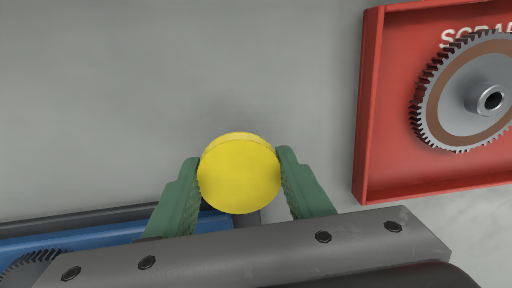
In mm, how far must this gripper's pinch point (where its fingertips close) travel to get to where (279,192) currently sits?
66

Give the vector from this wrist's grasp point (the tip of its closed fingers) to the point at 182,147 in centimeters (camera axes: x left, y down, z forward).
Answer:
(4.7, -1.1, 2.4)

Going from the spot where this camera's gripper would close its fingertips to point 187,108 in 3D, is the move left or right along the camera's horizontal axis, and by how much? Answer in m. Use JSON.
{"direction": "left", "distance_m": 0.039}

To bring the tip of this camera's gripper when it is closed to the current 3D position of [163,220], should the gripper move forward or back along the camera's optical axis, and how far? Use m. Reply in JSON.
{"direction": "back", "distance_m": 0.062}

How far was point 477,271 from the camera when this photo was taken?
284mm

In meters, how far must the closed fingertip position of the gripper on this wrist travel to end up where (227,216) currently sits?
0.056

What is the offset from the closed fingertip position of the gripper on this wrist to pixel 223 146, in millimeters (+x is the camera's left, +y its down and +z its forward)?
(7, -12, -29)

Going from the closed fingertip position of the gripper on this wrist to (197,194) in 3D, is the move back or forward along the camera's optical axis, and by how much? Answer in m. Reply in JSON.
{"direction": "back", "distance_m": 0.028}

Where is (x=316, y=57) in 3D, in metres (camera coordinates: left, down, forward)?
(-0.043, -0.062, 0.169)

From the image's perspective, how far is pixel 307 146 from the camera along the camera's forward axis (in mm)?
196

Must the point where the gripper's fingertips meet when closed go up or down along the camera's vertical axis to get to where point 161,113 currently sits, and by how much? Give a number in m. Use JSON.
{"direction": "up", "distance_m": 0.036}

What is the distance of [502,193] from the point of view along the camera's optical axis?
0.237 meters

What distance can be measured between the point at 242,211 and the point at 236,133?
0.168ft

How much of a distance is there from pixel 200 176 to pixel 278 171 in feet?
0.154

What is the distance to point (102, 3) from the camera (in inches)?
5.69

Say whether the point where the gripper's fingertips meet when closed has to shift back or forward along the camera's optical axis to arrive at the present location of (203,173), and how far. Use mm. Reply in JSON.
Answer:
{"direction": "back", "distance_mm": 23}

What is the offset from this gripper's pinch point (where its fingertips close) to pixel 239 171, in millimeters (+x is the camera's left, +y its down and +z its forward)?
(-2, 3, -22)

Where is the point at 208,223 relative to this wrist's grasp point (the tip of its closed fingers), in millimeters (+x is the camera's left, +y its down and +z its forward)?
(27, 51, 29)

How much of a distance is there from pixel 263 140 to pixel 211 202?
0.167 feet

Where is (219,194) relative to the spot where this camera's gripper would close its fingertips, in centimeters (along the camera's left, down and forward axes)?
(1.1, 1.8, -1.6)
